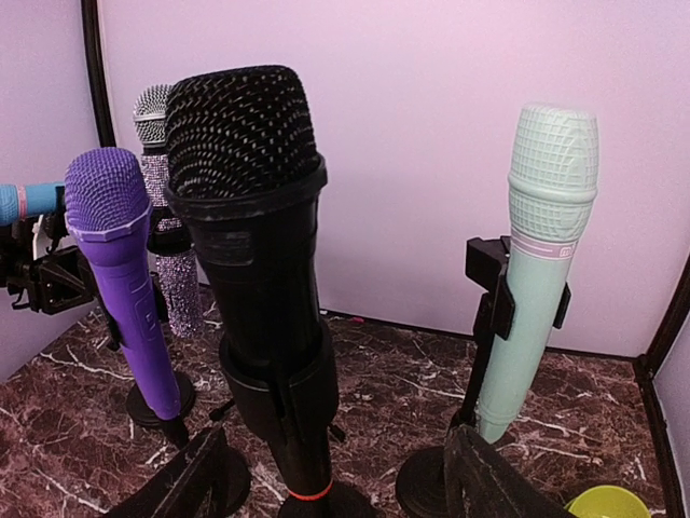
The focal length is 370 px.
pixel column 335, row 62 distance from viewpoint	505 mm
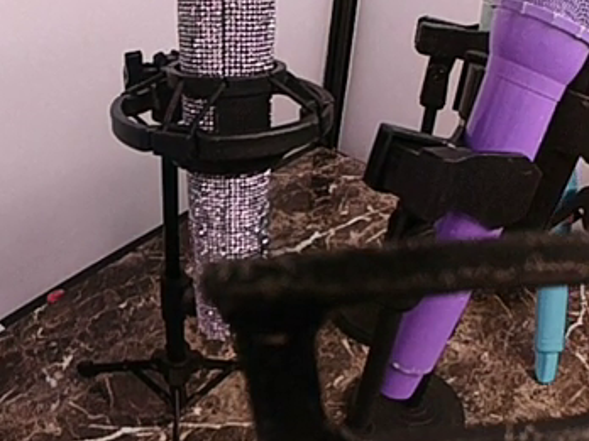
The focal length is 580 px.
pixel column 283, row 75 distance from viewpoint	244 mm
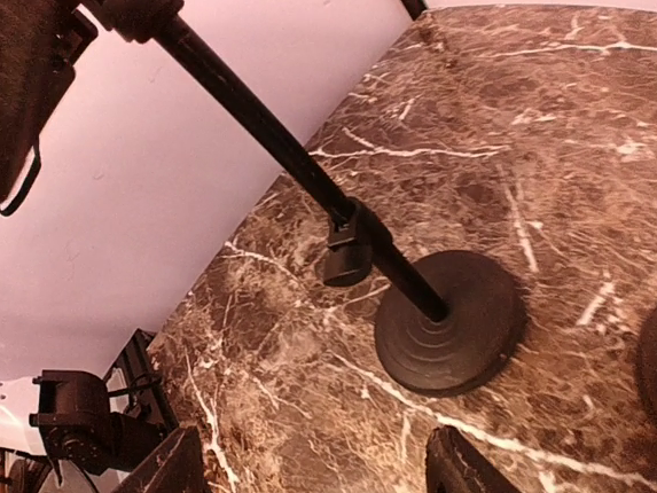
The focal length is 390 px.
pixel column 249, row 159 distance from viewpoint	548 mm
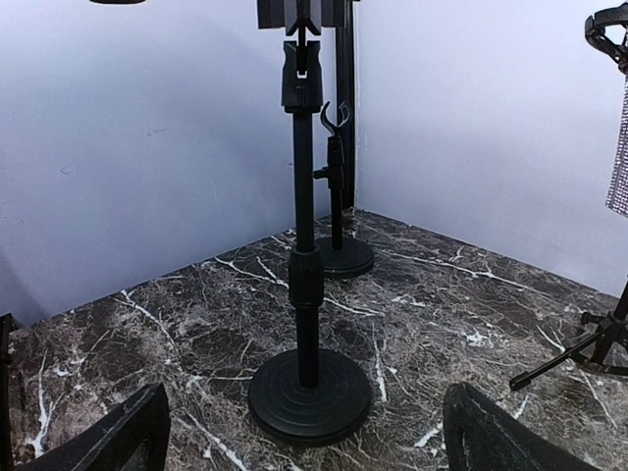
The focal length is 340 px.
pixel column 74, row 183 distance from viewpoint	399 mm
